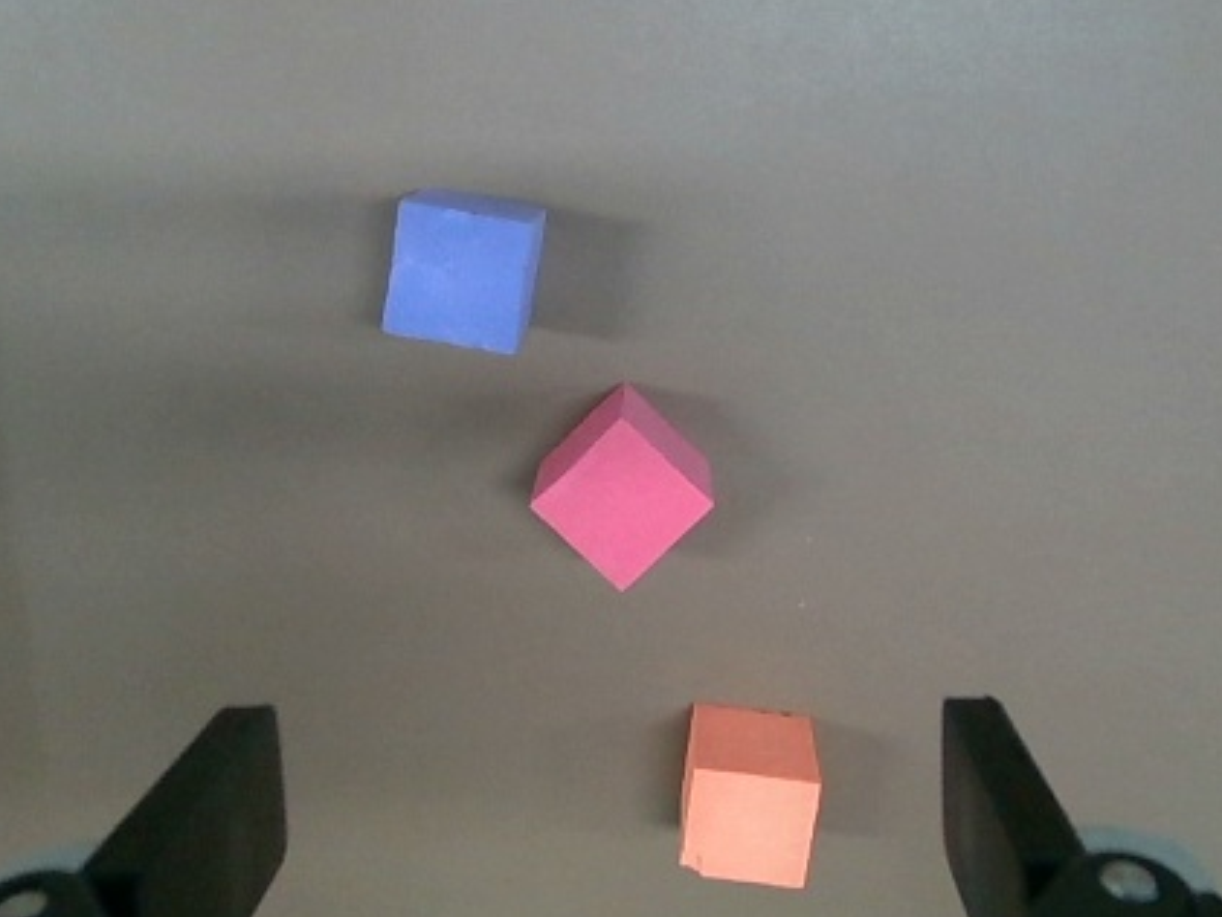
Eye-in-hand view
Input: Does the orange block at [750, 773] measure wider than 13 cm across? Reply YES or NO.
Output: NO
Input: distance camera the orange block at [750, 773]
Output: approximately 21.1 in
